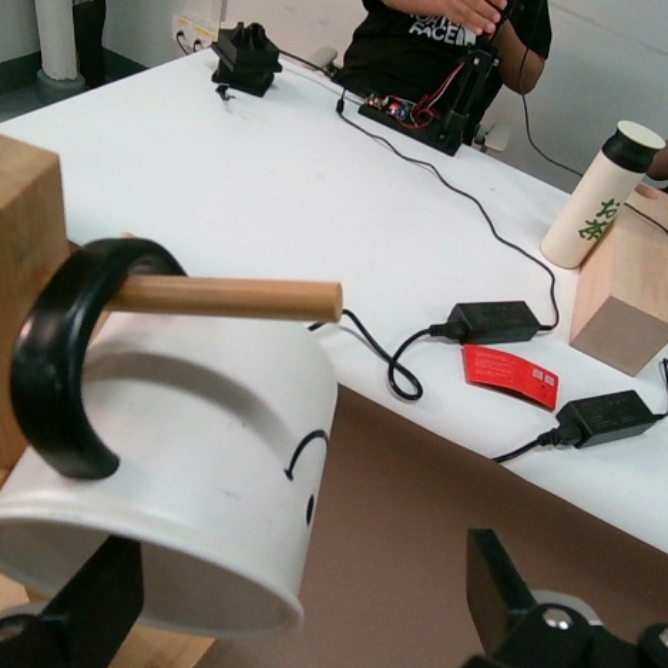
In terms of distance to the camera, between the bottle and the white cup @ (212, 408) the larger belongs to the bottle.
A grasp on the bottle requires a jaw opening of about 0.065 m.
